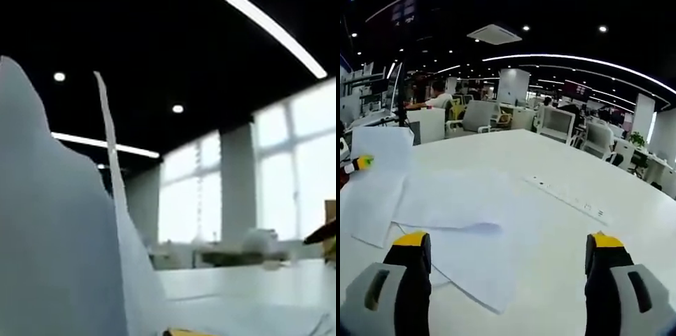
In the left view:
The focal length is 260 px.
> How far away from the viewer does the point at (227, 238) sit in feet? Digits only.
11.3
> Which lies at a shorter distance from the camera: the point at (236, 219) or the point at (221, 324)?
point at (221, 324)
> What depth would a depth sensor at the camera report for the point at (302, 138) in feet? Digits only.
9.2
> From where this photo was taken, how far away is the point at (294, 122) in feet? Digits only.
9.7
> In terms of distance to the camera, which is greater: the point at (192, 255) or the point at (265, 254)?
point at (192, 255)
